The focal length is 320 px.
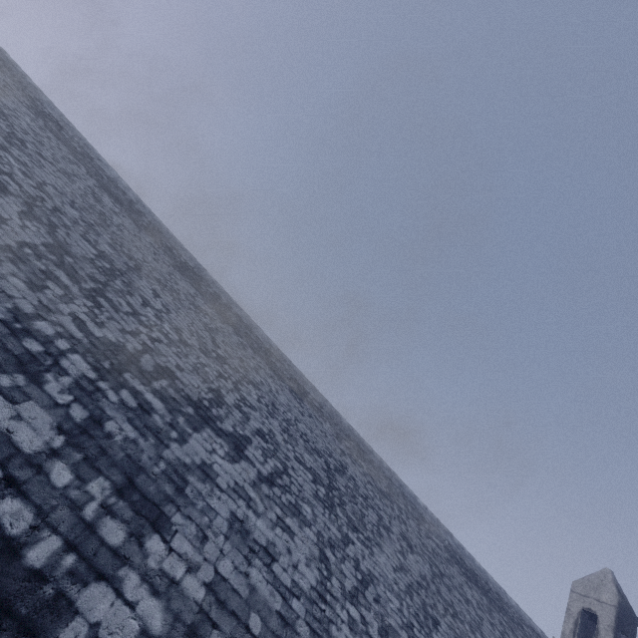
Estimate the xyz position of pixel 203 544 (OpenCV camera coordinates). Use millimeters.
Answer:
(-1554, 3047, 4305)

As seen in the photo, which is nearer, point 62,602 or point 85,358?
point 62,602

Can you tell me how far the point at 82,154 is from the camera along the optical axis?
1059cm

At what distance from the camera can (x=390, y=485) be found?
10.6m

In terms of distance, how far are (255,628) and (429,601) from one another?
212 inches

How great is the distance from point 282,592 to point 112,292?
6311mm

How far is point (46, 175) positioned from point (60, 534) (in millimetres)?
8561

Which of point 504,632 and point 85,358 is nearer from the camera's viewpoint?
point 85,358

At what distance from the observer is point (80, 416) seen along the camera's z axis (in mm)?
4246

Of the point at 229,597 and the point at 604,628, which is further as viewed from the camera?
the point at 604,628

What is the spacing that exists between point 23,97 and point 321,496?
1487 cm

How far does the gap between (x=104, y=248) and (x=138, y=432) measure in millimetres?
5187

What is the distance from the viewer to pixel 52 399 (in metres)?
4.13

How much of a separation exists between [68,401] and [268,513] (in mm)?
3611

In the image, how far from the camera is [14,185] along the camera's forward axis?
22.1ft

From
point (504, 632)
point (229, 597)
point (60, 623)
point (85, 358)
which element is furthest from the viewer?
point (504, 632)

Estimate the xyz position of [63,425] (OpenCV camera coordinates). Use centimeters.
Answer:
(-321, 133, 401)

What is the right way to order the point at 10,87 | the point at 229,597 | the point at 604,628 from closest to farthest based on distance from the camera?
the point at 229,597, the point at 10,87, the point at 604,628

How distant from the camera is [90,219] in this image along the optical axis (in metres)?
8.17

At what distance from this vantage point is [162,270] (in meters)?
9.34

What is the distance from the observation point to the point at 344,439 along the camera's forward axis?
10.5 metres

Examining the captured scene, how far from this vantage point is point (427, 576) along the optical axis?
8133mm

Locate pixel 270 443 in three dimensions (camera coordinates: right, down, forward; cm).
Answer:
(-108, 278, 715)
